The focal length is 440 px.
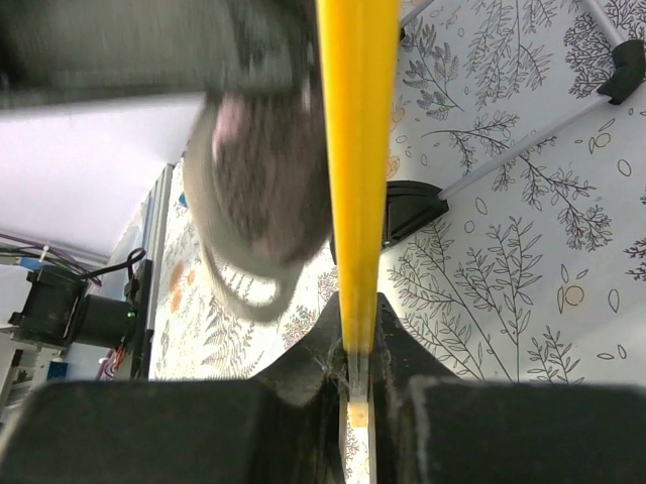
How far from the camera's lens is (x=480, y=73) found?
0.23 meters

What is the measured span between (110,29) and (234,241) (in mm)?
48

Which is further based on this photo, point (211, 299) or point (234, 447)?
point (211, 299)

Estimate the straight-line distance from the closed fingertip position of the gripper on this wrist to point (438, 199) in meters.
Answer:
0.10

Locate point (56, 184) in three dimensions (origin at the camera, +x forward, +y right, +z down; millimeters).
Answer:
(787, -455, -99)

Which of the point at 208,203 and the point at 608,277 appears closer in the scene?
the point at 208,203

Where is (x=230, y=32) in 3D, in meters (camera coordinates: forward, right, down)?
(0.083, -0.017, -0.039)

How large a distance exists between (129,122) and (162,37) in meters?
0.70

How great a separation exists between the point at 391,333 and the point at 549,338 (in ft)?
0.30

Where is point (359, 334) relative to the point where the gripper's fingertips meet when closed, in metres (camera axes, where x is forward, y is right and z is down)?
(-0.060, -0.005, -0.001)

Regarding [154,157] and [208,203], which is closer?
[208,203]

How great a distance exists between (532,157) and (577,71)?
4.3 cm

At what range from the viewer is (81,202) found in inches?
32.42

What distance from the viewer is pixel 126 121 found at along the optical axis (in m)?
0.71

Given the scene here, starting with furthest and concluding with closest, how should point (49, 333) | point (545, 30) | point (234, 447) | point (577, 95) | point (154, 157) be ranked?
point (154, 157), point (49, 333), point (545, 30), point (577, 95), point (234, 447)

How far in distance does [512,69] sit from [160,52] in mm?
188

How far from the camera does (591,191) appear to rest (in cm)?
16.2

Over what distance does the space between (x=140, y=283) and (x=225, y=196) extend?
586 millimetres

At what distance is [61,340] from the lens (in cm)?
53.9

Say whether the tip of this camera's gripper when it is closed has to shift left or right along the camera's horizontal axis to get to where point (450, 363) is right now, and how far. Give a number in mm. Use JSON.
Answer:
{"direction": "right", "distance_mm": 44}

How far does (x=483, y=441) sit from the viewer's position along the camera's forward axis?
0.03 meters

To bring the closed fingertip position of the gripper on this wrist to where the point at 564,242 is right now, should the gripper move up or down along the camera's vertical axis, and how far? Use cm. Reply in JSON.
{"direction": "up", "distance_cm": 2.0}

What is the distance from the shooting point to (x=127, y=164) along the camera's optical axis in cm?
77.7

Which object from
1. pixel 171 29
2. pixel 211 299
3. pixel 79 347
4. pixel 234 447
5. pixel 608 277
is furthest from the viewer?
pixel 79 347

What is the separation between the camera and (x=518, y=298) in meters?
0.17

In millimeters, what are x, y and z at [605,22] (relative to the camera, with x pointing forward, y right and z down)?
(179, 123, -96)

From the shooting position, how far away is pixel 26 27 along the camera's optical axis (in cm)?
9.3
